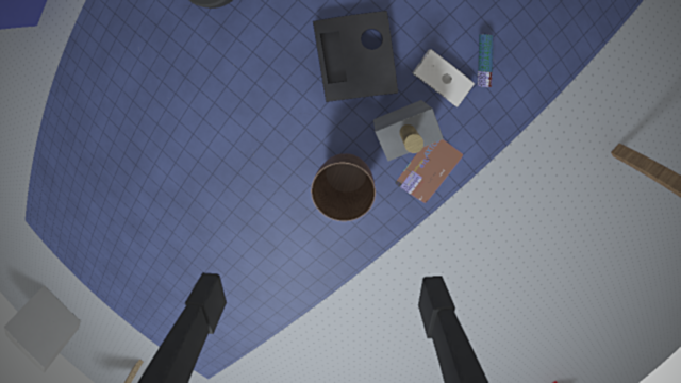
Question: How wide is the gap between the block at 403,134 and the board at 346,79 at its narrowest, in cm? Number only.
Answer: 2.1

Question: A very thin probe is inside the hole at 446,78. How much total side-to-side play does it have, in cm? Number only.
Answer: 1.3

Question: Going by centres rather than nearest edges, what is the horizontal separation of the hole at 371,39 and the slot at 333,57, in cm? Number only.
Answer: 4.9

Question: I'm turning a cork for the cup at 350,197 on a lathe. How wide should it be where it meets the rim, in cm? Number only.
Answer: 7.1

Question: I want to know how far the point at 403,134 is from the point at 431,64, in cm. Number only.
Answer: 11.3

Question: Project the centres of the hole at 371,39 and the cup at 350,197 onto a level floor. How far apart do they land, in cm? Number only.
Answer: 17.3

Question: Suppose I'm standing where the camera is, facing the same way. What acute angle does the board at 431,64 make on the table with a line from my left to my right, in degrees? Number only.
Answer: 33

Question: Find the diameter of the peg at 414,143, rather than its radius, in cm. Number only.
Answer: 1.8

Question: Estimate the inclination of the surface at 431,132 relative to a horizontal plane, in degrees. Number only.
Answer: 0

